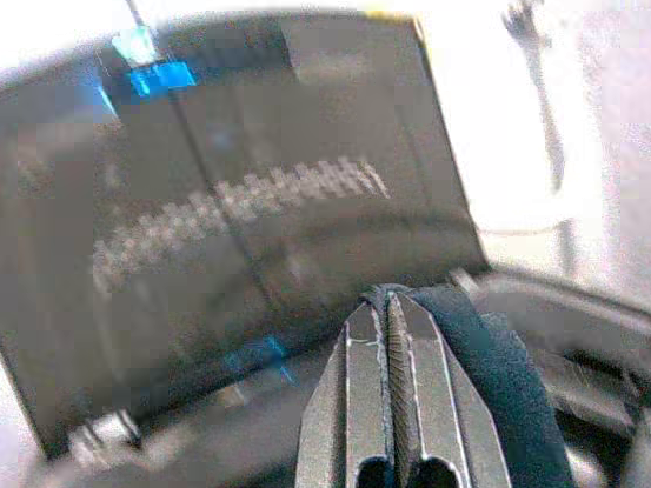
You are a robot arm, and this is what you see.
Q: I'd like the distance from the camera to the cloth seen at (497, 396). (Unit: m)
A: 0.101 m
Q: What distance is the spot at (423, 108) from the camera at? (Unit: m)
A: 0.472 m
Q: Would you say the spot at (477, 436) or the spot at (556, 462) is farther from the camera?
A: the spot at (556, 462)
Q: Can you tell me whether the spot at (575, 359) or the spot at (613, 168) is closer to the camera?
A: the spot at (575, 359)
